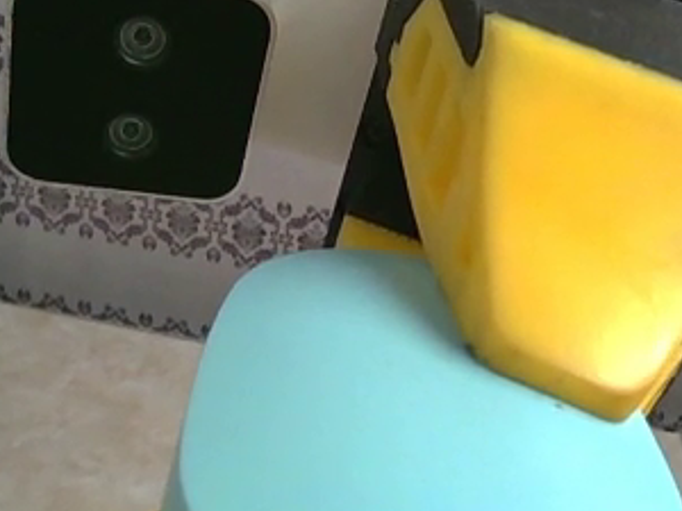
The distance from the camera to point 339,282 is 3.4 in.
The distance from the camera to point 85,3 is 5.7 in.
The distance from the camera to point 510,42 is 3.4 in.
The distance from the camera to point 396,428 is 2.7 in.
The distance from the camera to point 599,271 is 3.2 in.
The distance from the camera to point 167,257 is 32.3 in.
